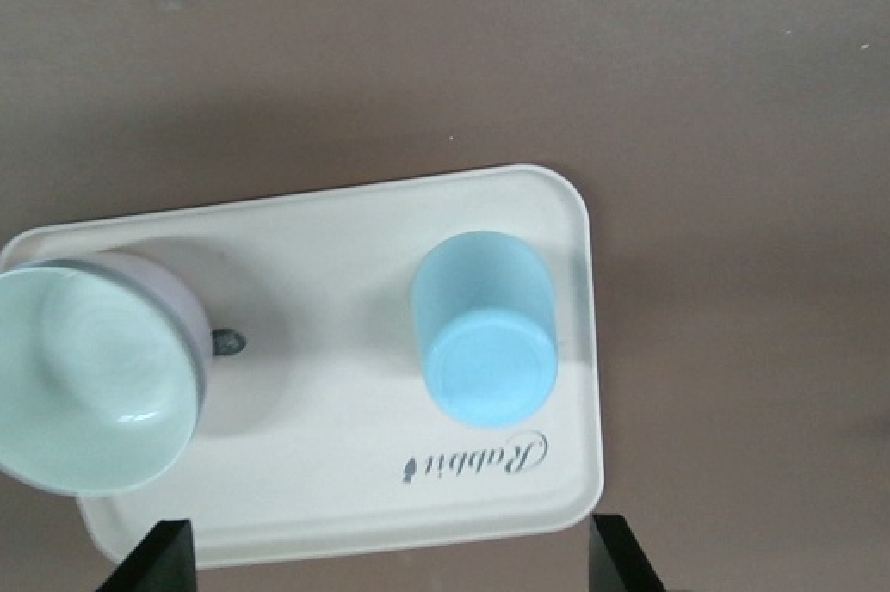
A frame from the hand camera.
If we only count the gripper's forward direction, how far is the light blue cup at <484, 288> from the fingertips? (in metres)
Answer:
0.130
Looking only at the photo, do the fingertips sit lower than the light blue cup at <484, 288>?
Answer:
yes
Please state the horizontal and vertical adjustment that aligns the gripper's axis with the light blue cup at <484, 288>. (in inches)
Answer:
right: 1.2, up: 1.8
